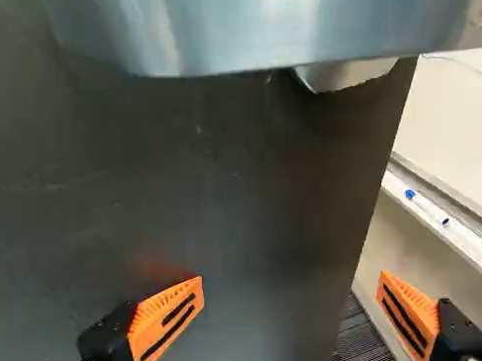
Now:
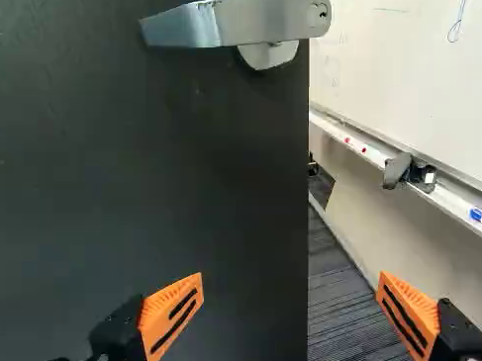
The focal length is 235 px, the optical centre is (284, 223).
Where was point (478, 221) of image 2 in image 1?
[410, 199]
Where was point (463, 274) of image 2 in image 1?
[408, 250]
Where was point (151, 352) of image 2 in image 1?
on the gripper
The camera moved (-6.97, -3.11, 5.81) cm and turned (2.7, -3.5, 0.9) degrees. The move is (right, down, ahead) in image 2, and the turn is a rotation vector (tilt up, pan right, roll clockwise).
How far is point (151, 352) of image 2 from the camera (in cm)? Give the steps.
In image 1: it moves with the camera, so can't triangulate
Depth by eye ≈ 12.6 cm
